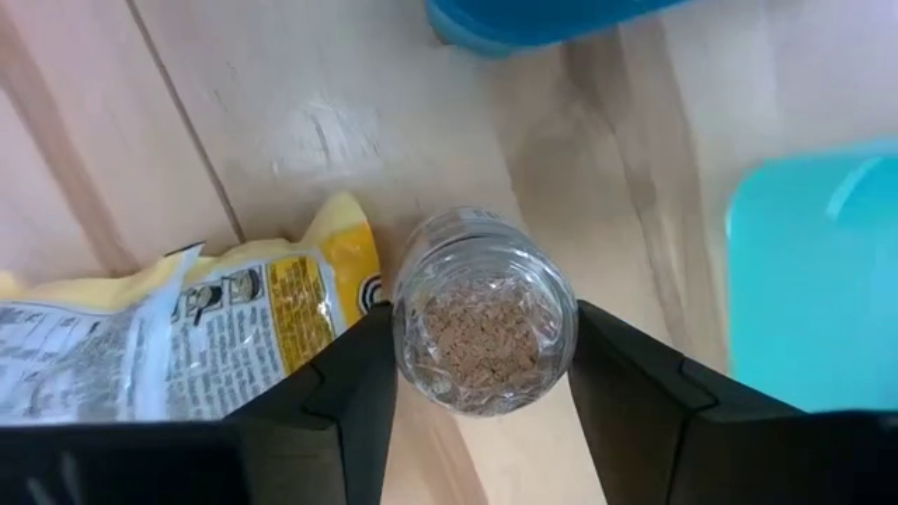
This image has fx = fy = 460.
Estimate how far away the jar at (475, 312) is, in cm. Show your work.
Physical size: about 3.6 cm
Endpoints: (393, 312), (575, 312)
Size in the image = 575 - 393 = 182 px
Distance = focal length * physical size / size in the image = 460 * 3.6 / 182 = 9.1 cm
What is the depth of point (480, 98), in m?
0.139
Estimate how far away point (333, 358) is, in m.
0.076
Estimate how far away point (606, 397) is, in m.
0.081
